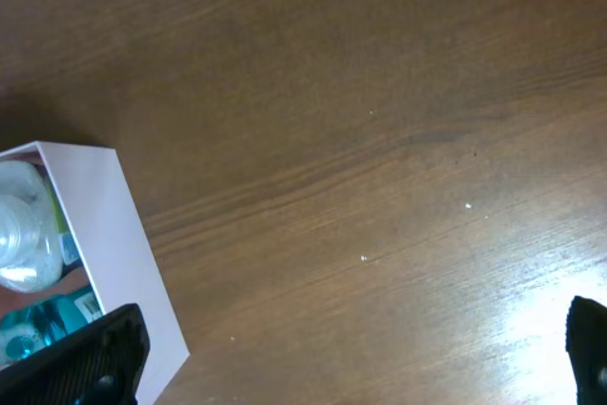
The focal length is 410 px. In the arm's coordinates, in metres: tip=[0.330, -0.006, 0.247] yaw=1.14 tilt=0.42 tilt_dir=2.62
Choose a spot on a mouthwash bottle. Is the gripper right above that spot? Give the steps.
Mouthwash bottle: at (39, 324)
Going straight down, the gripper lands at: (331, 216)
Error right in the picture ≈ -0.171 m
Error up in the picture ≈ -0.052 m
Picture right, in the arm's axes = (cos(yaw), sin(yaw)) = (cos(1.14), sin(1.14)) = (0.418, 0.909)
Picture up, in the arm's axes = (-sin(yaw), cos(yaw)) = (-0.909, 0.418)
Move = error right × picture right + error up × picture up = -0.171 × (0.418, 0.909) + (-0.052) × (-0.909, 0.418) = (-0.024, -0.177) m
Goal = tip + move = (0.330, -0.006) + (-0.024, -0.177) = (0.306, -0.183) m
Length of the move = √((-0.024)² + (-0.177)²) = 0.179 m
Lined up (within 0.02 m)? 0.179 ≥ 0.02, so no
